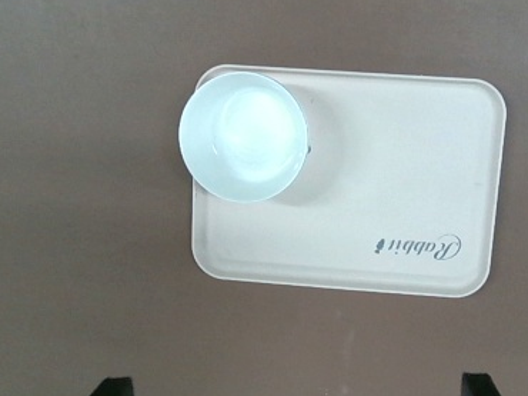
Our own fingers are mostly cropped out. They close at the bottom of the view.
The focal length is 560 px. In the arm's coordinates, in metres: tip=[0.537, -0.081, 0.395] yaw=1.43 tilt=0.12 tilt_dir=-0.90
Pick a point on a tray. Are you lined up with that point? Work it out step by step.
Tray: at (390, 205)
Where the gripper would land: (357, 168)
Error right in the picture ≈ 0.033 m
Error up in the picture ≈ -0.038 m
Picture right, in the arm's axes = (cos(yaw), sin(yaw)) = (cos(1.43), sin(1.43)) = (0.140, 0.990)
Picture up, in the arm's axes = (-sin(yaw), cos(yaw)) = (-0.990, 0.140)
Move = error right × picture right + error up × picture up = 0.033 × (0.140, 0.990) + (-0.038) × (-0.990, 0.140) = (0.042, 0.027) m
Goal = tip + move = (0.537, -0.081) + (0.042, 0.027) = (0.579, -0.054) m
Length of the move = √(0.042² + 0.027²) = 0.050 m
Lined up (within 0.02 m)? 0.050 ≥ 0.02, so no
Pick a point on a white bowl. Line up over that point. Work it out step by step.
White bowl: at (243, 137)
Where the gripper would land: (357, 168)
Error right in the picture ≈ -0.111 m
Error up in the picture ≈ 0.034 m
Picture right, in the arm's axes = (cos(yaw), sin(yaw)) = (cos(1.43), sin(1.43)) = (0.140, 0.990)
Picture up, in the arm's axes = (-sin(yaw), cos(yaw)) = (-0.990, 0.140)
Move = error right × picture right + error up × picture up = -0.111 × (0.140, 0.990) + 0.034 × (-0.990, 0.140) = (-0.049, -0.105) m
Goal = tip + move = (0.537, -0.081) + (-0.049, -0.105) = (0.488, -0.186) m
Length of the move = √((-0.049)² + (-0.105)²) = 0.116 m
Lined up before the move (within 0.02 m)? 0.116 ≥ 0.02, so no
